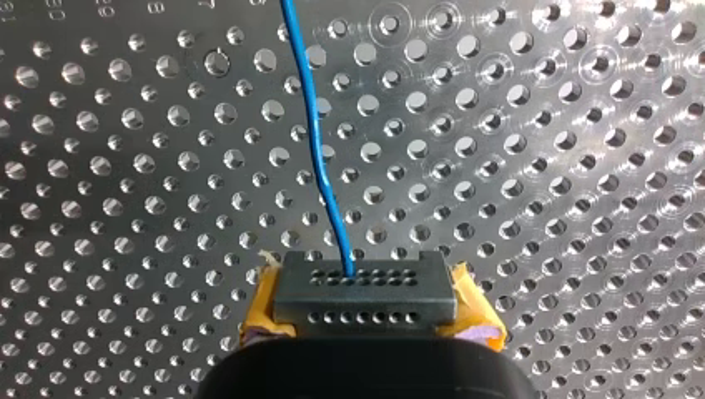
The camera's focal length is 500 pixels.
sensor-to-point at (x=143, y=59) distance (centimetres) = 20.2
sensor-to-point at (x=592, y=180) distance (centimetres) = 21.5
sensor-to-point at (x=80, y=147) distance (centimetres) = 22.0
sensor-to-point at (x=271, y=168) distance (centimetres) = 22.0
sensor-to-point at (x=14, y=167) distance (centimetres) = 22.5
sensor-to-point at (x=604, y=117) distance (centimetres) = 20.4
camera range to the point at (x=552, y=356) (centimetres) = 25.6
d(the point at (x=271, y=168), the point at (x=143, y=59)) (centimetres) = 6.7
